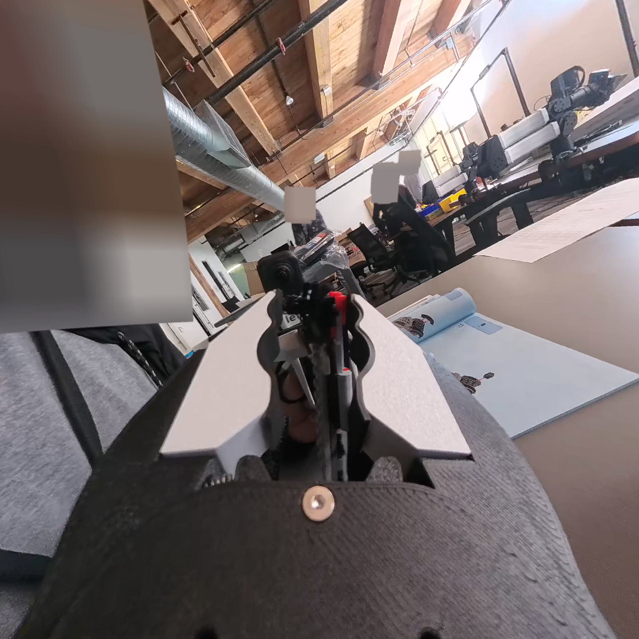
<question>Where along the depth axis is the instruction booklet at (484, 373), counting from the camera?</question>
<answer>Approximately 26.2 cm</answer>
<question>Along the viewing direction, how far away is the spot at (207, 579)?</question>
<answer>Approximately 4.1 cm</answer>
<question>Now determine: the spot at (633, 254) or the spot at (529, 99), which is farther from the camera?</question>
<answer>The spot at (529, 99)</answer>
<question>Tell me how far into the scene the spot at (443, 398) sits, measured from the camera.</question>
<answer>Approximately 7.8 cm</answer>
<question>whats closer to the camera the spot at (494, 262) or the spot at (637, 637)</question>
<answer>The spot at (637, 637)</answer>
